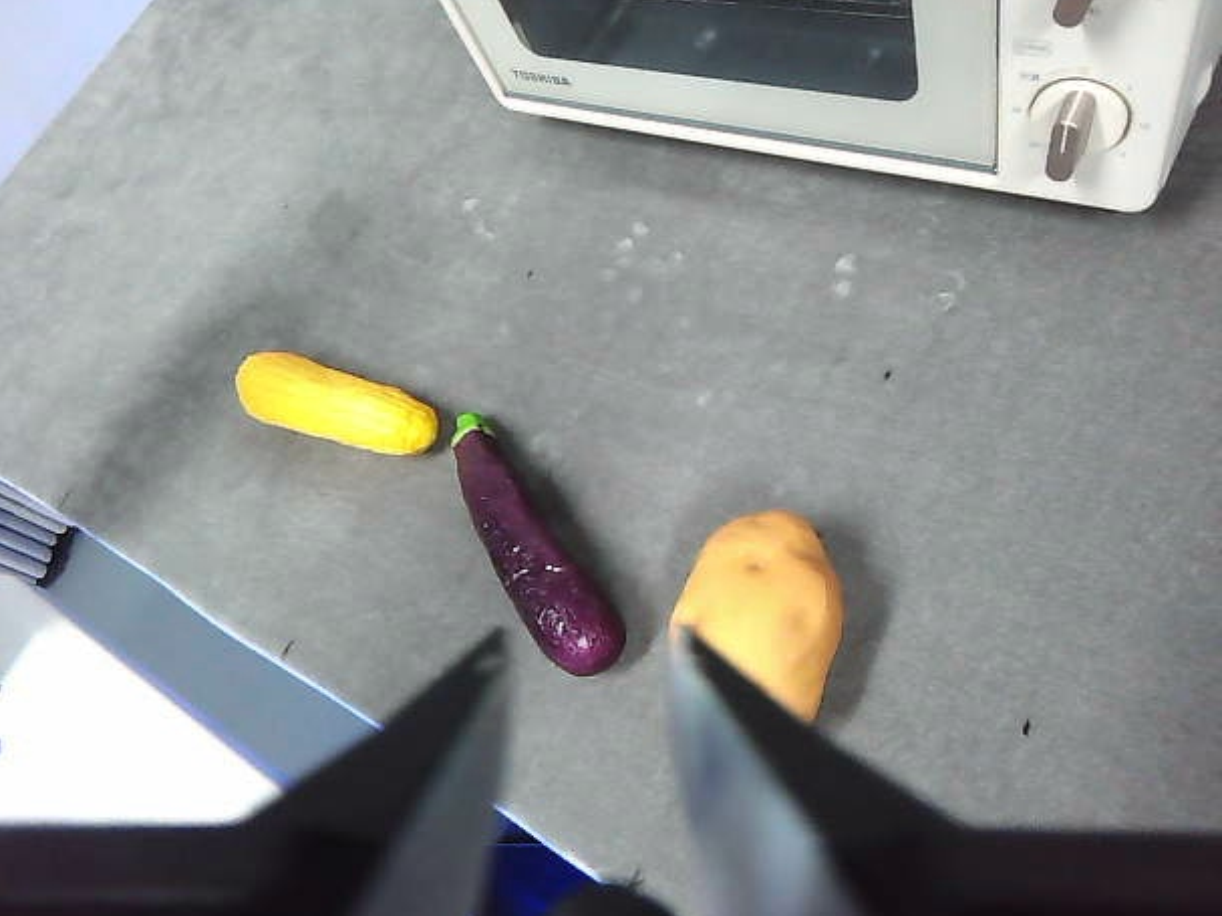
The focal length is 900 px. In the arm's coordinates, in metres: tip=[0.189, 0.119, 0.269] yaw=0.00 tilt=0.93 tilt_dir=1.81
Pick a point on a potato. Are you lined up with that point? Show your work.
Potato: pixel (759, 604)
Spot straight below the gripper: (791, 869)
Error right in the image ≈ 0.004 m
Error up in the image ≈ 0.084 m
Image right, in the arm's axes = (cos(yaw), sin(yaw)) = (cos(0.00), sin(0.00)) = (1.000, 0.000)
Image up, in the arm's axes = (-sin(yaw), cos(yaw)) = (0.000, 1.000)
Move = error right · image right + error up · image up = 0.004 · (1.000, 0.000) + 0.084 · (0.000, 1.000) = (0.004, 0.084) m
New position = tip + move = (0.189, 0.119) + (0.004, 0.084) = (0.193, 0.203) m
Distance to move = √(0.004² + 0.084²) = 0.084 m
Lined up (within 0.02 m)? 0.084 ≥ 0.02, so no
